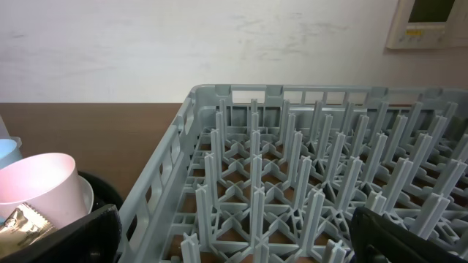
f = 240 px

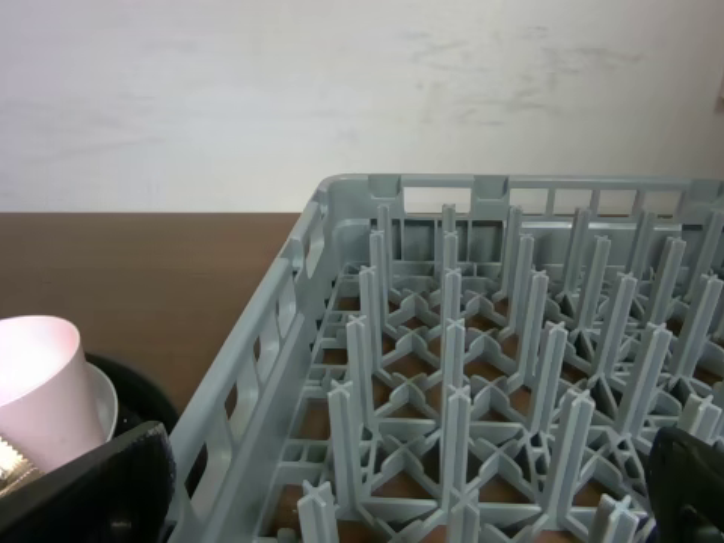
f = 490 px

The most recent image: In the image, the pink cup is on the left.
